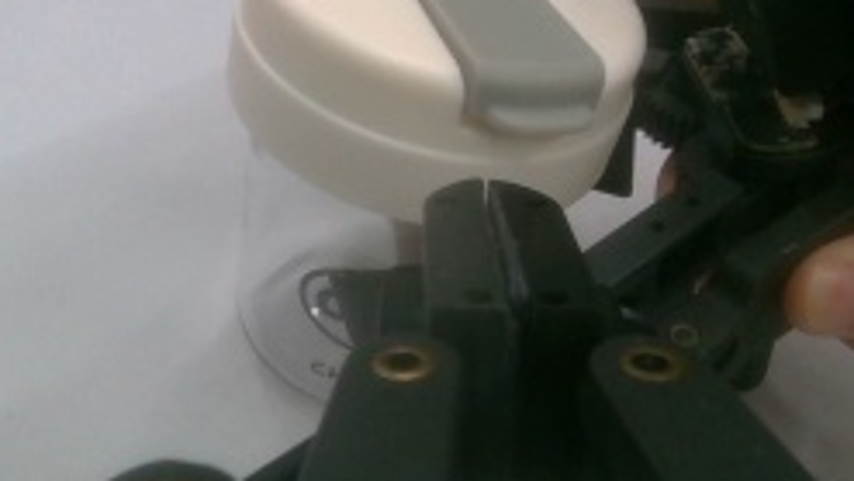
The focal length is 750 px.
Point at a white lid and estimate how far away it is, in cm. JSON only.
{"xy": [368, 102], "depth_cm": 12.6}
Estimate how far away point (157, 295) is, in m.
0.216
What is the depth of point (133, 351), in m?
0.202
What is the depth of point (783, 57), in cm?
13.6
